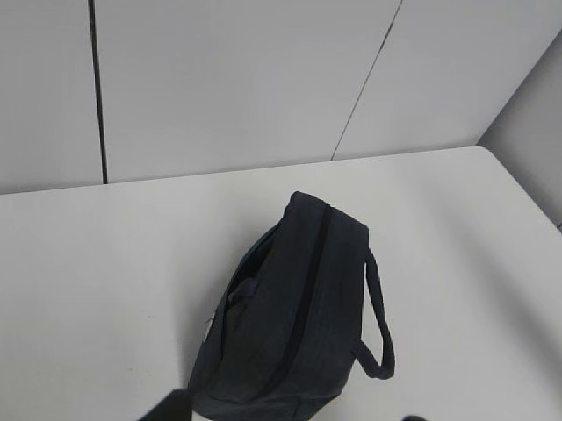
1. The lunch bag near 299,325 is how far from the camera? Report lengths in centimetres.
41.2 centimetres
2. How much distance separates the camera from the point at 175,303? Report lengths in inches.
20.6 inches
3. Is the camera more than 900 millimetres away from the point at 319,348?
No
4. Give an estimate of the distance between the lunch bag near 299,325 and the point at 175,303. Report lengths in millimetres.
184 millimetres
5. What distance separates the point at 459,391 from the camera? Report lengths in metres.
0.542 metres
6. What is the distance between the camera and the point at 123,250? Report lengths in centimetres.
54.6 centimetres
